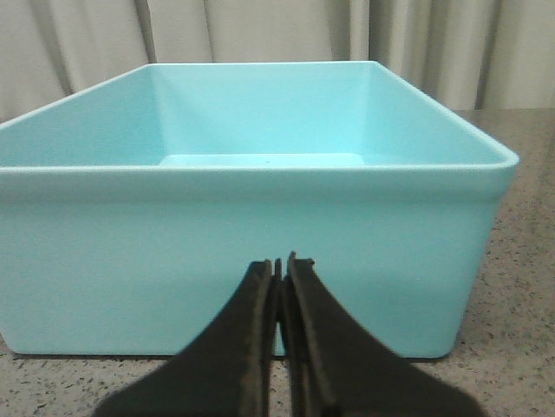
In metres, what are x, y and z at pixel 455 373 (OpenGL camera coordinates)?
(0.081, -0.084, -0.196)

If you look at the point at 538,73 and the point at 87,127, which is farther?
the point at 538,73

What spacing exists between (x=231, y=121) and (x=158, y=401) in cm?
42.1

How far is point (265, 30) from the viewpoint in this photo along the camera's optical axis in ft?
2.045

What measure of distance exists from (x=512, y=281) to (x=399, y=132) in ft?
0.413

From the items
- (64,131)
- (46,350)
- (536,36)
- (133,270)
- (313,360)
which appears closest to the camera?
(313,360)

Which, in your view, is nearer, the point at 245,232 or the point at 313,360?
the point at 313,360

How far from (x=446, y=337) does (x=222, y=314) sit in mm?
143

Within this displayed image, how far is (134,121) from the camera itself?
15.43 inches

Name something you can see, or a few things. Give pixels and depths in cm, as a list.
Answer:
- blue box (252, 226): 16.8 cm

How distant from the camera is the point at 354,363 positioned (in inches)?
2.67

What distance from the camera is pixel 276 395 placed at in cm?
18.7

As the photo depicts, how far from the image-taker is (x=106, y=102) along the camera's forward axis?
1.108 feet

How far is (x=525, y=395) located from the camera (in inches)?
7.23

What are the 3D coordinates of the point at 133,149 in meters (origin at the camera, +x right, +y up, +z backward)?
(-0.131, 0.036, -0.386)

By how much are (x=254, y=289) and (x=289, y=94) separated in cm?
37.1

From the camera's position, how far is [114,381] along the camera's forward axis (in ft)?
0.638

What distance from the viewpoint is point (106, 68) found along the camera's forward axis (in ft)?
2.083
